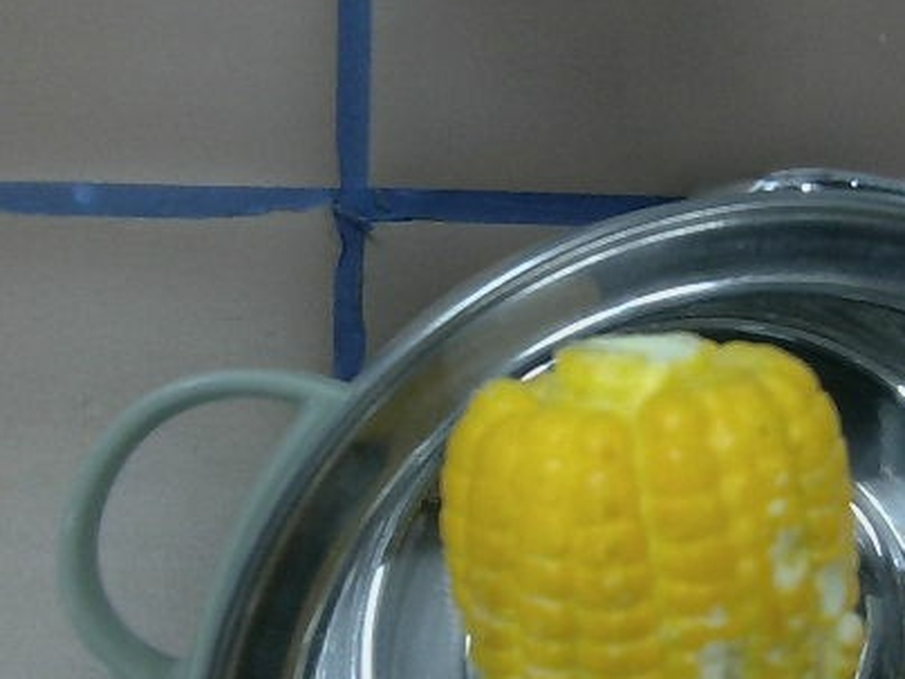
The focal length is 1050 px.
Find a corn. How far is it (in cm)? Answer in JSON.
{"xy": [652, 606], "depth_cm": 11.9}
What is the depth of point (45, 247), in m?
0.315
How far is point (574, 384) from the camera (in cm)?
12.7
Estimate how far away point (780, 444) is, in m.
0.124
